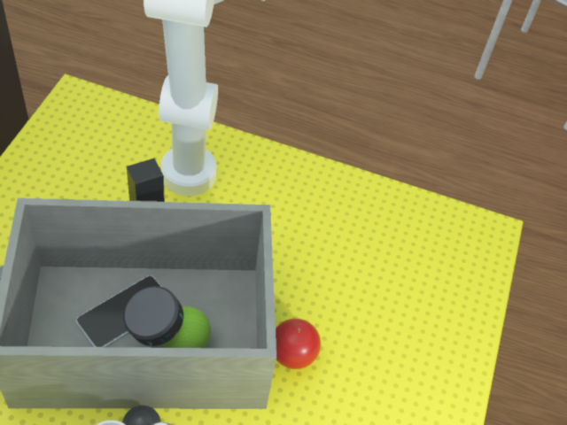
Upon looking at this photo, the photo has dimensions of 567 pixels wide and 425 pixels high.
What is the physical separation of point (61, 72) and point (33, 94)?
141mm

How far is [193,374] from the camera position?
1.109m

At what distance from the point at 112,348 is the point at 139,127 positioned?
585 millimetres

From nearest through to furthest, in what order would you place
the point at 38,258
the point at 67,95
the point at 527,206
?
1. the point at 38,258
2. the point at 67,95
3. the point at 527,206

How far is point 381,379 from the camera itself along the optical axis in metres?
1.261

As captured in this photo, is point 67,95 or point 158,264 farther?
point 67,95

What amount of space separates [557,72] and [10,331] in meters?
2.542

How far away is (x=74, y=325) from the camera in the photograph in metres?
1.264

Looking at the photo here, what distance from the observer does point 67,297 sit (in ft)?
4.244

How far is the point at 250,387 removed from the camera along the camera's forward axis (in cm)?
115.1

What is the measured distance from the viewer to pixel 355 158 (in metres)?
2.717

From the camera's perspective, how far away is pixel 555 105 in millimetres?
2974

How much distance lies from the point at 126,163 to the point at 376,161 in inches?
54.42

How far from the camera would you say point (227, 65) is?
293.8 cm

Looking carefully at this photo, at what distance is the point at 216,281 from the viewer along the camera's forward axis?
1.339 metres

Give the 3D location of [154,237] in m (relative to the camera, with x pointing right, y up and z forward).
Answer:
(-0.205, -0.040, 1.272)

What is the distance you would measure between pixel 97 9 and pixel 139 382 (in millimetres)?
2242

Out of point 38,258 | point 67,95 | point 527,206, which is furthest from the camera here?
point 527,206

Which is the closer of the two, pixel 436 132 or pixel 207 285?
pixel 207 285

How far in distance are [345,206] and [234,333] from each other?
33.6 cm

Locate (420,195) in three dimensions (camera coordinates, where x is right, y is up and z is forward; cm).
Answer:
(25.6, 3.2, 150.0)

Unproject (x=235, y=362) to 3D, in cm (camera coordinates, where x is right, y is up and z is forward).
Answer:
(-6.6, -20.4, 108.7)

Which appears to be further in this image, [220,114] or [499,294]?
[220,114]
